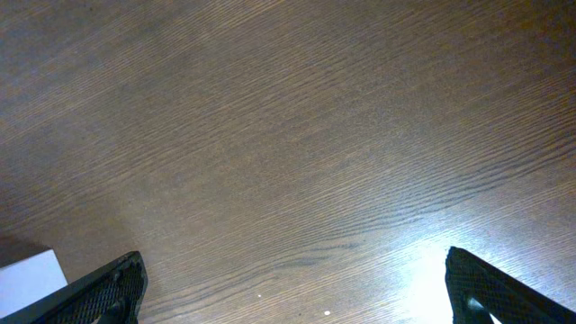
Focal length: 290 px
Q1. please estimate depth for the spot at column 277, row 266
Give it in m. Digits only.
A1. 0.329

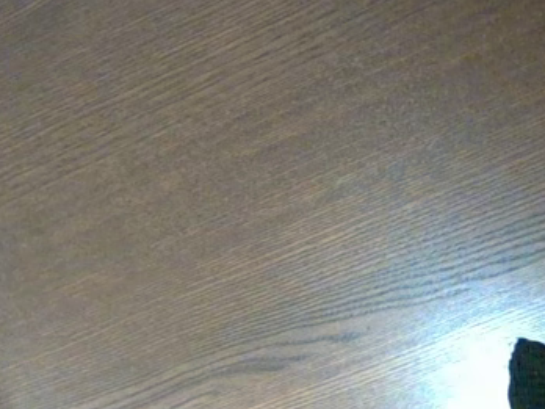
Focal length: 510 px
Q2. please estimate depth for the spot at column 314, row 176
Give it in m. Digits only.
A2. 0.319

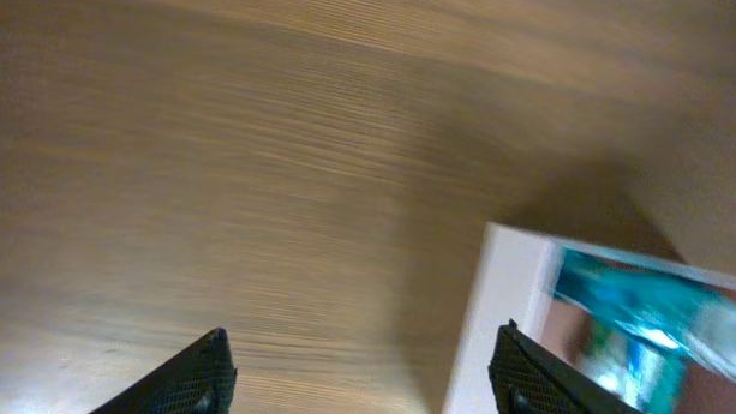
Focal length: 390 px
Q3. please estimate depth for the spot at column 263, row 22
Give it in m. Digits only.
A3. 0.306

